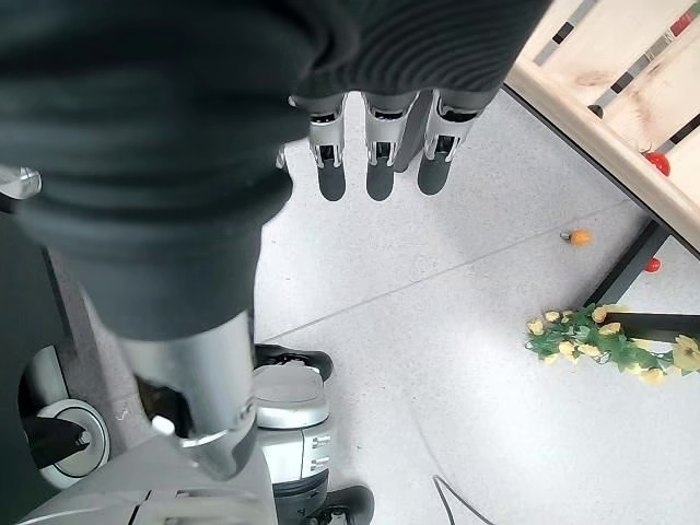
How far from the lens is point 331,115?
13.5 cm

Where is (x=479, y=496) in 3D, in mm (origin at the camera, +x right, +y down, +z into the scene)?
(262, 386, 618)

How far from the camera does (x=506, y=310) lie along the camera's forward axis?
0.66 metres

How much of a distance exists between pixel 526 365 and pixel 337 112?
66.2cm

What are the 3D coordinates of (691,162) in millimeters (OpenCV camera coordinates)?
(315, -104, 297)

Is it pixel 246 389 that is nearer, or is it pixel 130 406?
pixel 246 389

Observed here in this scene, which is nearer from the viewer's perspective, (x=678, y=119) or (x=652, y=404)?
(x=678, y=119)

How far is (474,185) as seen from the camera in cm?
69.4

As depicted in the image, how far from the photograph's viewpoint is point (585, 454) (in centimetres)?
62.7

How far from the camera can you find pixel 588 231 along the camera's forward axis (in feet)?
2.23

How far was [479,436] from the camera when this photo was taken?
630mm

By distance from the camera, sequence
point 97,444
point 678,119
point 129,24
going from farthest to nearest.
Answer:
1. point 97,444
2. point 678,119
3. point 129,24

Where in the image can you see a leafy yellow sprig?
(596, 339)

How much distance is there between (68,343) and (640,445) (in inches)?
41.28

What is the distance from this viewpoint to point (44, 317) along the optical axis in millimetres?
524

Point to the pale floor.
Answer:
(459, 328)

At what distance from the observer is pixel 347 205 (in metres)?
0.69

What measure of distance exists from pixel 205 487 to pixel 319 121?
0.595 ft
